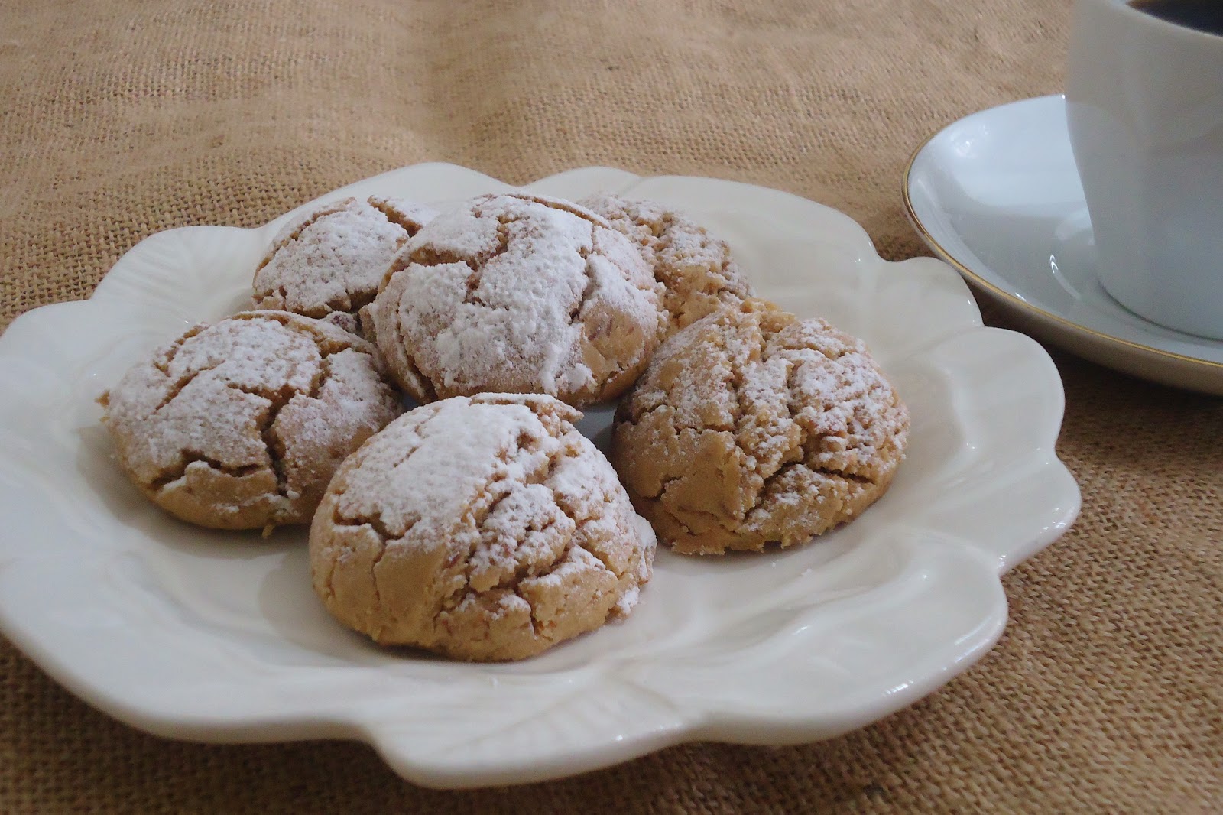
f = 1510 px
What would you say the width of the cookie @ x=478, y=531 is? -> 5.8 cm
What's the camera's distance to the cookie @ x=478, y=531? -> 25.7 cm
